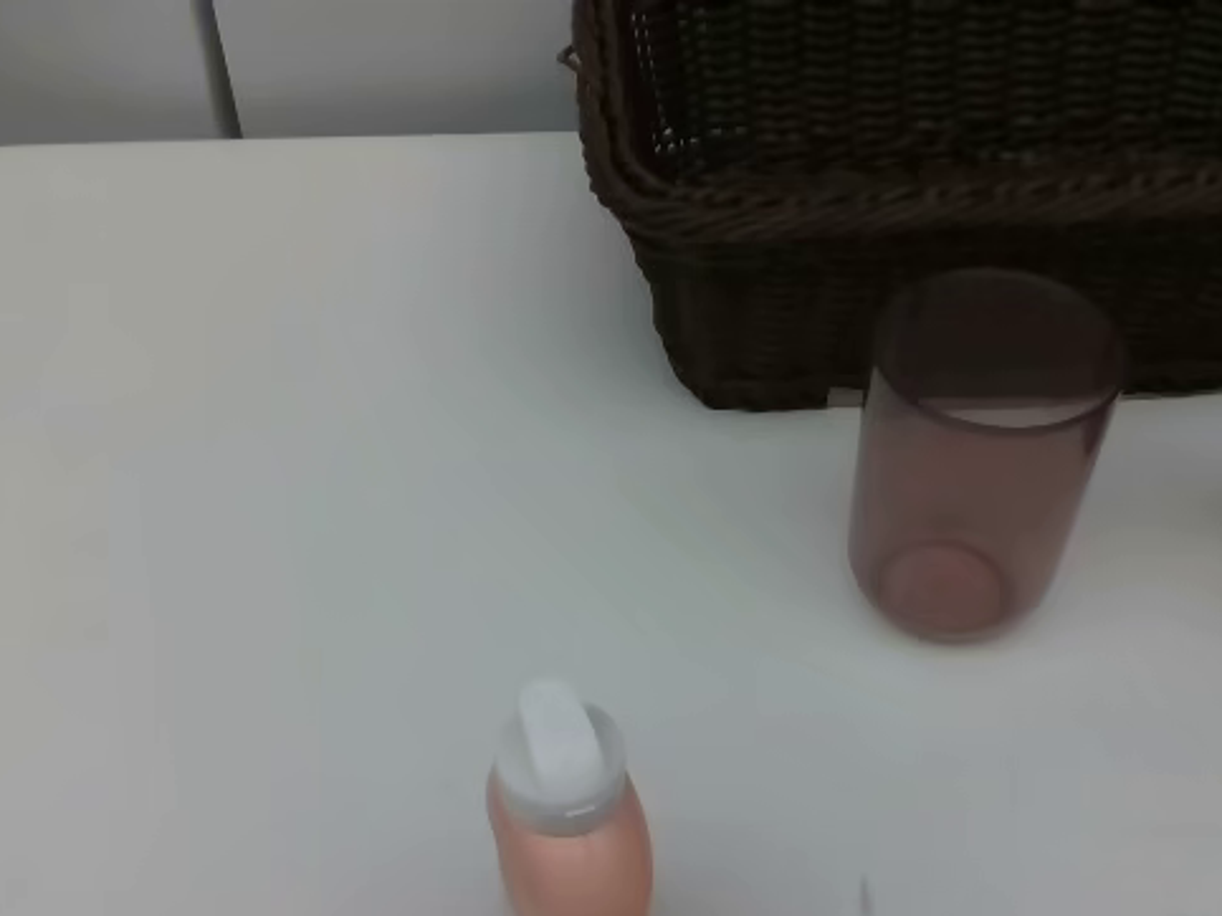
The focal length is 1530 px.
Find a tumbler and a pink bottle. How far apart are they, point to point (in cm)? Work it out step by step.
Tumbler: at (980, 454), depth ~ 40.4 cm
Pink bottle: at (573, 881), depth ~ 31.8 cm
Offset across the image ~ 14.3 cm
Depth offset = 40.4 - 31.8 = 8.6 cm
Distance = sqrt(offset across the image**2 + depth offset**2) = sqrt(14.3**2 + 8.6**2) = 16.7 cm
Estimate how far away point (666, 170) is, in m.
0.593
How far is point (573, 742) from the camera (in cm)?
31.3
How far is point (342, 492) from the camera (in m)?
0.520
